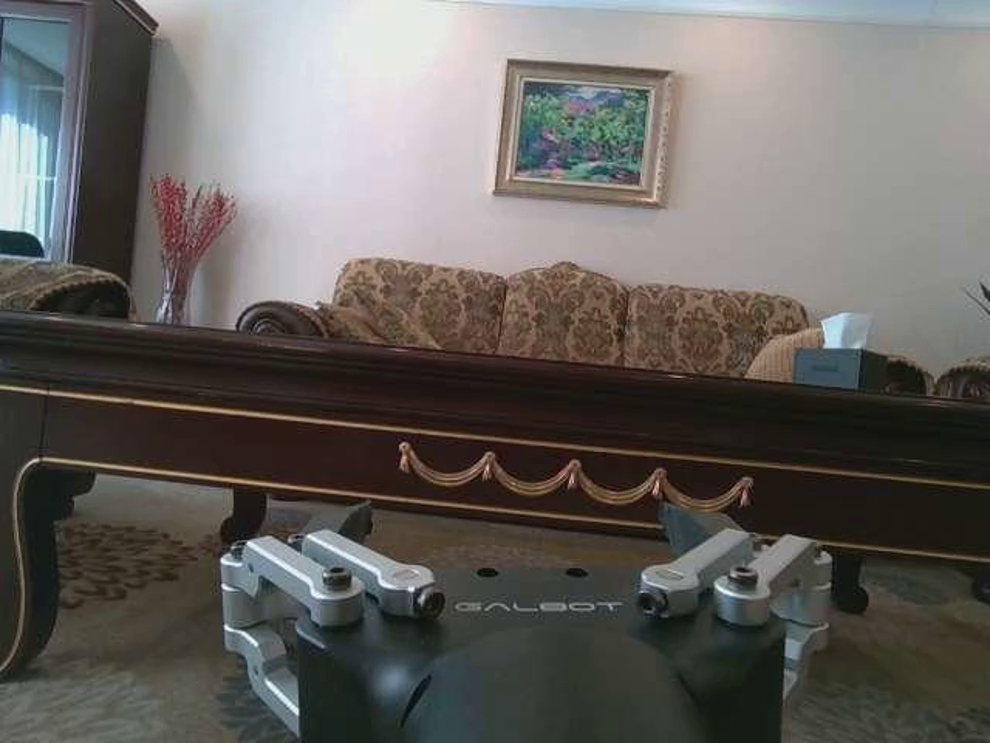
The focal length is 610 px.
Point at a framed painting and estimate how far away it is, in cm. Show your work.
Location: (582, 132)
Edges: (502, 125), (668, 140)
Apparent size = √((668 - 502)² + (140 - 125)²) = 167 px
Actual size ≈ 78.1 cm
Distance = focal length × actual size / apparent size = 610 × 78.1 / 167 = 285.3 cm
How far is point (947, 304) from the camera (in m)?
2.712
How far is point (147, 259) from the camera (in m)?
2.977
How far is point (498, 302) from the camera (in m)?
2.603
